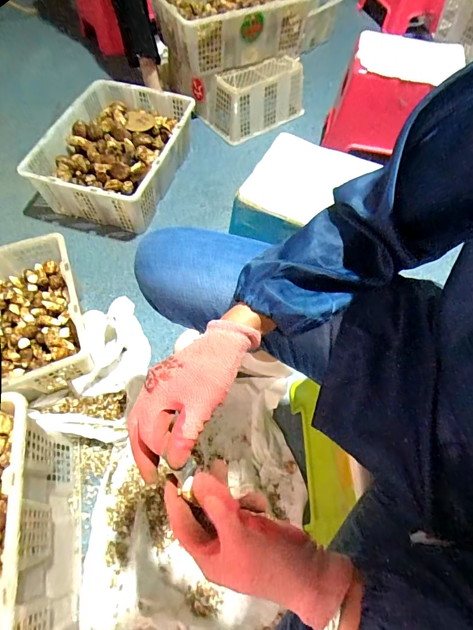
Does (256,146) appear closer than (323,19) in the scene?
Yes

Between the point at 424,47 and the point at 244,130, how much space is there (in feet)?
1.84

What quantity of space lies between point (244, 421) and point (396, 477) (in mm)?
481

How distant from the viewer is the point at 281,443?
2.499 feet

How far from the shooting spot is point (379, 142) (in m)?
1.05

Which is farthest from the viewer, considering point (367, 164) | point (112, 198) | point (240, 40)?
point (240, 40)

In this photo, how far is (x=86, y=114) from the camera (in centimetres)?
110.4

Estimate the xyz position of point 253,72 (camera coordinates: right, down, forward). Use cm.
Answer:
(5.7, -80.8, 117.6)

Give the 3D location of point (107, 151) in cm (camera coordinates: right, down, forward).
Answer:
(-37.9, -48.0, 103.8)

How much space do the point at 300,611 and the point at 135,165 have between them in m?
1.05

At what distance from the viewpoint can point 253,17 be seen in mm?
1084

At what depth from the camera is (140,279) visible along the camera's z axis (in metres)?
0.44

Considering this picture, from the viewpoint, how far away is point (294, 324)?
0.35 m

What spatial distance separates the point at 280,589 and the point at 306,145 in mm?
776

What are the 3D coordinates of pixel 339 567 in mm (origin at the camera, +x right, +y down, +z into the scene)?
(81, 199, 279)

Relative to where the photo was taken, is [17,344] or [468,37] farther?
[468,37]

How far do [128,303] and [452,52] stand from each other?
3.822 ft

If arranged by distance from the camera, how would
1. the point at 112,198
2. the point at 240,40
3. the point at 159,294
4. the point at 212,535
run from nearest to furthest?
1. the point at 212,535
2. the point at 159,294
3. the point at 112,198
4. the point at 240,40

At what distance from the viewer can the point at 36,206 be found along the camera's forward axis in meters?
1.05

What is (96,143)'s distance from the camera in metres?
1.06

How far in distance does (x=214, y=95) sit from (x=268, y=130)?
0.705 feet

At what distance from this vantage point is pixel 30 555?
46.6 cm

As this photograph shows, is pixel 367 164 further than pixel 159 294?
Yes
